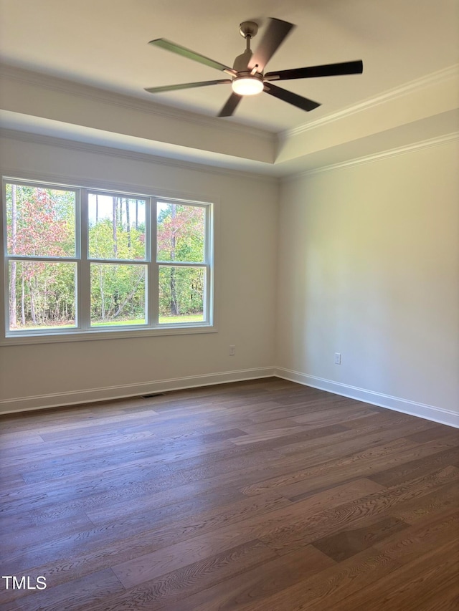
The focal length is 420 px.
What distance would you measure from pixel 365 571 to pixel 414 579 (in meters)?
0.21

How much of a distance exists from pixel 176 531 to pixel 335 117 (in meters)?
3.84

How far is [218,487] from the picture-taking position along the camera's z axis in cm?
265

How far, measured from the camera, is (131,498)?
252cm

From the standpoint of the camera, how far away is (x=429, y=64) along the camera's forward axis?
3.18 meters

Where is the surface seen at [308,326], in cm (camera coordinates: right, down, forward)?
(100, 27, 533)

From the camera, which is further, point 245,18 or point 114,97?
point 114,97

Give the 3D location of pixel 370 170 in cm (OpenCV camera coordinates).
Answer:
(151, -144, 450)

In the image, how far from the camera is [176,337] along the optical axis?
197 inches

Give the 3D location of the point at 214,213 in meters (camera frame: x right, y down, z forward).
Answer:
(-0.19, -1.13, 5.17)

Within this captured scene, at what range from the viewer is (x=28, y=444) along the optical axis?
329 centimetres

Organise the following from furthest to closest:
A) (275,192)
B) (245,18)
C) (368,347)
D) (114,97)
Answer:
1. (275,192)
2. (368,347)
3. (114,97)
4. (245,18)

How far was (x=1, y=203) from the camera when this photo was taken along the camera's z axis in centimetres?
395

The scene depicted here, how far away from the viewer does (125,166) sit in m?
4.54

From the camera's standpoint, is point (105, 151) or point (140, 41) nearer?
point (140, 41)

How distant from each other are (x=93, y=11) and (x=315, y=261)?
3.47m

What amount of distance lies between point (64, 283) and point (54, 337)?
0.56 metres

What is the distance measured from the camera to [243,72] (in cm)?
253

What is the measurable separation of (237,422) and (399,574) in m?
2.10

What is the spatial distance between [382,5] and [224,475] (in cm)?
310

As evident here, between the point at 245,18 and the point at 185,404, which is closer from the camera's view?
the point at 245,18

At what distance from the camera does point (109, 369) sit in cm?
456

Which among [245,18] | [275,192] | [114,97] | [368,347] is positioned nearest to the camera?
[245,18]
